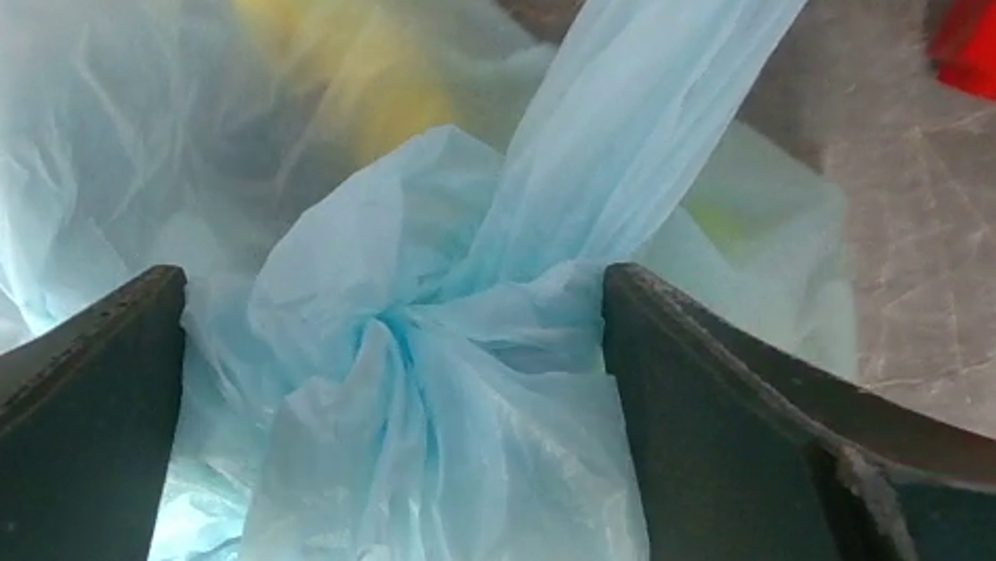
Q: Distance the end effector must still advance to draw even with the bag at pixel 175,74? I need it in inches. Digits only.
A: 1.6
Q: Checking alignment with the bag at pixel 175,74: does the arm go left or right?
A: left
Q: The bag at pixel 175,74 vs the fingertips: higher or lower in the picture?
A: higher
